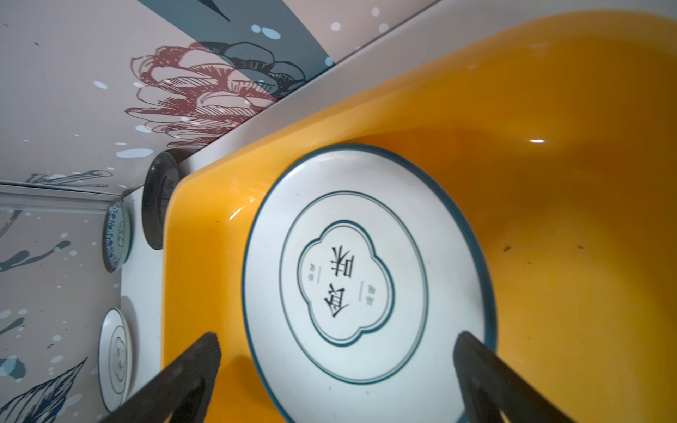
Operator: Where in the image can you see the small black plate? If it isn't there, say skip.
Robot: <160, 201>
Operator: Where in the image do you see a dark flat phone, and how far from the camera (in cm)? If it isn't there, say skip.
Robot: skip
Operator: How far do you reckon the small grey-blue plate near <117, 234> is from the surface at <198, 134> in cm? Digits only. If it isn't there, say skip.
Robot: 38
Operator: Do you have the bin in sight? True or false?
Robot: true
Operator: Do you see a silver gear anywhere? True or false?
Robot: false
